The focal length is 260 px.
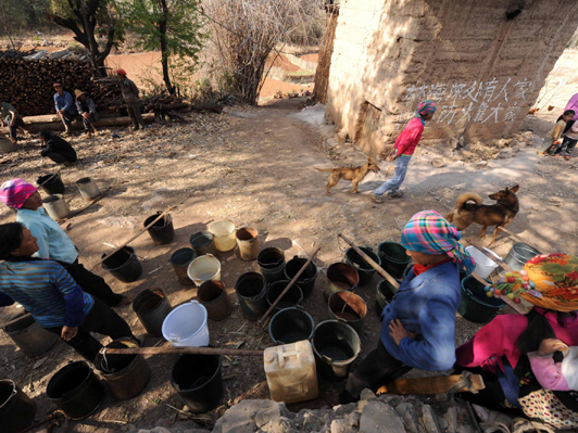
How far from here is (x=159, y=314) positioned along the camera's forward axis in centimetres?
326

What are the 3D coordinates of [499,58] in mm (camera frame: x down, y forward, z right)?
(-4017, 6919, 5290)

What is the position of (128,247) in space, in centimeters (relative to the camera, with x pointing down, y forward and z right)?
(53, 425, -269)

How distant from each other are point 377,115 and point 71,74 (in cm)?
1098

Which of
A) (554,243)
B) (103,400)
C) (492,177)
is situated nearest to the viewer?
(103,400)

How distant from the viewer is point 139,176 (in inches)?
280

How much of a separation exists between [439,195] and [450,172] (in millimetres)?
1327

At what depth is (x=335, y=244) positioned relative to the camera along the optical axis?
4.81 meters

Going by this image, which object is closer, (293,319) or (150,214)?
(293,319)

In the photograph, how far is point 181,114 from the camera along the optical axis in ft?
35.7

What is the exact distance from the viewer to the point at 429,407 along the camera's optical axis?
6.30 feet

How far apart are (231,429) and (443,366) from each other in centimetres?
151

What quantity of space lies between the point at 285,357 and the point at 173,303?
7.67 feet

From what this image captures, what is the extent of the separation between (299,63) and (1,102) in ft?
71.6

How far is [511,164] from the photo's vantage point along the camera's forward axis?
743 cm

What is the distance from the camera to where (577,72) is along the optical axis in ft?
53.8

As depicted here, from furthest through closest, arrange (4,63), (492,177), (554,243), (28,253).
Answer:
(4,63) → (492,177) → (554,243) → (28,253)

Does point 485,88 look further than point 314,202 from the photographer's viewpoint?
Yes

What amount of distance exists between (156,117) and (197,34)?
4673mm

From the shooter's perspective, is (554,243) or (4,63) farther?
(4,63)

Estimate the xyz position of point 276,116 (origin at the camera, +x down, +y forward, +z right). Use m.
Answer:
(-4.72, 12.35, -0.63)

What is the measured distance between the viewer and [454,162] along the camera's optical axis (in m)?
7.41

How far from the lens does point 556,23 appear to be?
22.7 feet
